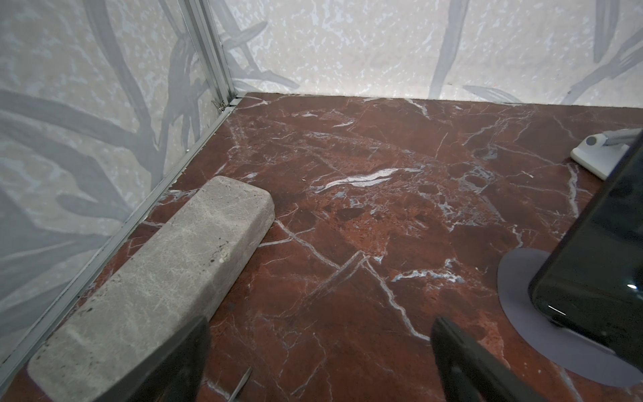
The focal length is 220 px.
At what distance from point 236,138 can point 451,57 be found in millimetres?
353

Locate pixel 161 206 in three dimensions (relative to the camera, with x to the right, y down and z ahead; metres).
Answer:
(-0.170, 0.007, 0.240)

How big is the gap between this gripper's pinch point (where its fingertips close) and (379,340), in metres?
0.083

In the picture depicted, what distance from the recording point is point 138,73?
0.295 meters

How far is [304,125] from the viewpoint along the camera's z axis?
331mm

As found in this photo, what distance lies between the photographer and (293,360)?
0.489 ft

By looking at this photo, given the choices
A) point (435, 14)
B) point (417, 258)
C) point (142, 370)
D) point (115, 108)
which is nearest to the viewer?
point (142, 370)

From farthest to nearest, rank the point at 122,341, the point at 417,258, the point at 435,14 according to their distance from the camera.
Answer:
the point at 435,14, the point at 417,258, the point at 122,341

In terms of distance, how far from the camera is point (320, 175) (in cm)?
26.1

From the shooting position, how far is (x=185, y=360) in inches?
3.14

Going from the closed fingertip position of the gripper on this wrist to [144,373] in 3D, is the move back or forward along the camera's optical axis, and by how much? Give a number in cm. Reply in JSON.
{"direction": "back", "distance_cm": 2.9}

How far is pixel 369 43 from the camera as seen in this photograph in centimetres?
36.2

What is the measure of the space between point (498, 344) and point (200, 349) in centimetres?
18.0

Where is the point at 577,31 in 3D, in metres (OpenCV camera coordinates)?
(0.354, -0.217, 0.310)

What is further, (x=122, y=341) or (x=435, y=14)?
(x=435, y=14)

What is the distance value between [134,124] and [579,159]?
0.536 metres

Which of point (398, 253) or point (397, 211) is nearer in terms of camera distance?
point (398, 253)

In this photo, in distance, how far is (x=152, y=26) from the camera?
1.010ft

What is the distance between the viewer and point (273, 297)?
0.176m

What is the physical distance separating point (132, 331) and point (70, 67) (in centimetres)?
26.3

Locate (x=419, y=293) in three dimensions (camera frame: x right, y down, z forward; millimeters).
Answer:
(76, 67, 172)

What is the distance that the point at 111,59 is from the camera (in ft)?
0.865

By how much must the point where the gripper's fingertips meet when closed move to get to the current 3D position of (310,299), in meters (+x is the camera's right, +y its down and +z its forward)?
(-0.007, 0.021, 0.080)

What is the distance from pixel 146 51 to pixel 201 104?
0.112 metres

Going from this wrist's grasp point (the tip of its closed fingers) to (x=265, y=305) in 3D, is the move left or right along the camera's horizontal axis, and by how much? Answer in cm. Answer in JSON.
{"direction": "left", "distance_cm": 4.1}

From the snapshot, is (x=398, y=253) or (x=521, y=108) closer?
(x=398, y=253)

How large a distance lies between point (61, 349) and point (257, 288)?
111mm
